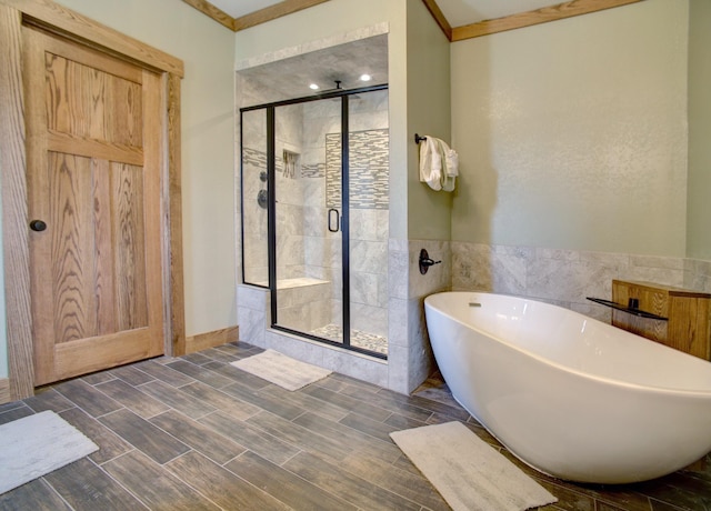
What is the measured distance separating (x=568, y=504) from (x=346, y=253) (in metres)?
1.82

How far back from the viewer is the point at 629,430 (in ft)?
3.72

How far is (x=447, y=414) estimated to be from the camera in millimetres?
1908

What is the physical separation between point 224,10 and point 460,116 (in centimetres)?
216

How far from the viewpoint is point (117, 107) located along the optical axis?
2.34 meters

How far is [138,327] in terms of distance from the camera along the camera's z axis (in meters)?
2.51

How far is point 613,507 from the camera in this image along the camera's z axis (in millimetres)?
1273

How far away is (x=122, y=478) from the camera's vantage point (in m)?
1.37

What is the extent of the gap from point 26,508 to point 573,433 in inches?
79.2

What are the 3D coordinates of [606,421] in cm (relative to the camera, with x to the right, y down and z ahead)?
(87, 57, 116)

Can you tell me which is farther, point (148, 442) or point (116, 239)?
point (116, 239)

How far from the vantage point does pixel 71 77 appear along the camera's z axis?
6.97 feet

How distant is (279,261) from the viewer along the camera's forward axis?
383cm

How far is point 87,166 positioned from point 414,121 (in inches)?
86.1

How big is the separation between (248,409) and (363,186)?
2.48 meters

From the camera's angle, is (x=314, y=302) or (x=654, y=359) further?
(x=314, y=302)

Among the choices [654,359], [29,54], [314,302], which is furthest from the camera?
[314,302]

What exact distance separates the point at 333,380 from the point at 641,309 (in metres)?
1.86

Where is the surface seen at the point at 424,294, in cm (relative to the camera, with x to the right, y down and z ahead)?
(49, 28, 236)

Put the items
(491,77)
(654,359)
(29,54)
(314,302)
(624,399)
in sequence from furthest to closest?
(314,302) → (491,77) → (29,54) → (654,359) → (624,399)

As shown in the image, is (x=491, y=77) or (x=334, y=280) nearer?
(x=491, y=77)

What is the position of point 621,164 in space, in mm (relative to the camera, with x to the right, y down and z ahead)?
(1794, -610, 2260)

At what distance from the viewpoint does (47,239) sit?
206 cm
